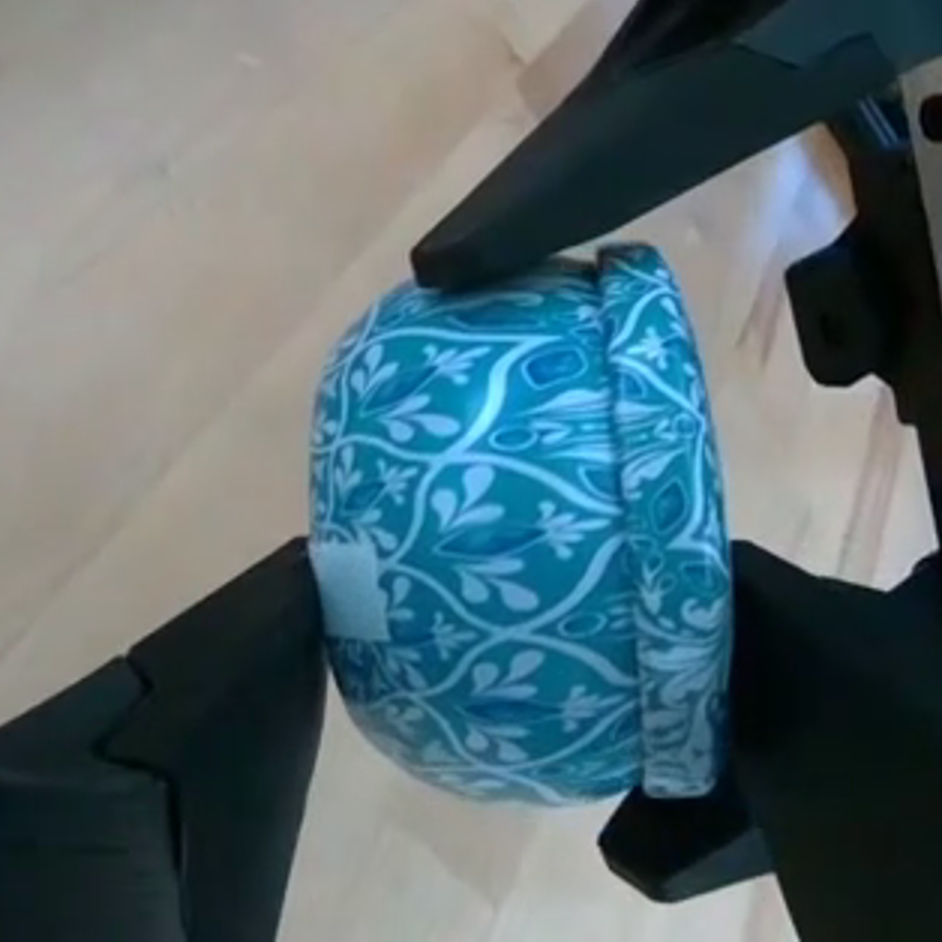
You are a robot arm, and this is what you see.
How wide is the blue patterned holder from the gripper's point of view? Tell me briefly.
Roughly 0.038 m.
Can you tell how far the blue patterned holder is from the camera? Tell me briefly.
About 0.086 m.
